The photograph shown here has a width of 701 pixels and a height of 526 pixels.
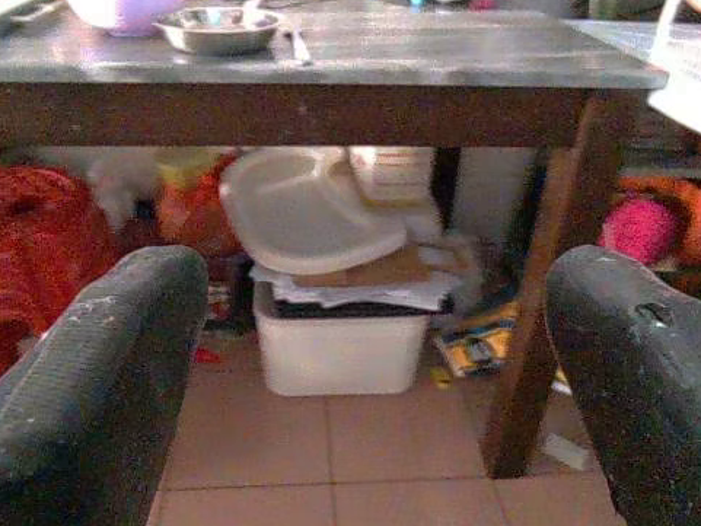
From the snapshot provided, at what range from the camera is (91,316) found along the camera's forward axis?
0.230 feet

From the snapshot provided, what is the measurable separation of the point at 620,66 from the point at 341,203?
661 millimetres

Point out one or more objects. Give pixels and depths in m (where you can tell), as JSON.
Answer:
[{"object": "white lid", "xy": [308, 210]}, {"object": "white bin", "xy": [337, 334], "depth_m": 1.071}, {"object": "steel bowl", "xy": [216, 29]}]

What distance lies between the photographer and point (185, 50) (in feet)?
1.99

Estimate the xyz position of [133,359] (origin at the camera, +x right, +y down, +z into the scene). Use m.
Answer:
(-0.025, 0.011, 0.069)

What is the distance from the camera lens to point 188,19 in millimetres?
654

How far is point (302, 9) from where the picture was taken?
862 millimetres

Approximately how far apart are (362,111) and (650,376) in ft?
1.94

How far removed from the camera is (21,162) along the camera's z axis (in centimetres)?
117.6

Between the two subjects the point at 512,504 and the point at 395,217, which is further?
the point at 395,217

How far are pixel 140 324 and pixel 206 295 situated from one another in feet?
0.10

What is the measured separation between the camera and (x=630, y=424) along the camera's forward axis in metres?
0.07

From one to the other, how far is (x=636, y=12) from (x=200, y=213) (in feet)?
2.93

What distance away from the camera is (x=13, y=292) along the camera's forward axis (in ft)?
2.60

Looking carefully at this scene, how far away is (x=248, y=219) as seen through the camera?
3.787ft

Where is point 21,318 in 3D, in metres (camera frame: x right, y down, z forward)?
(-0.457, 0.077, 0.810)

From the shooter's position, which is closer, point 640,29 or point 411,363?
point 640,29
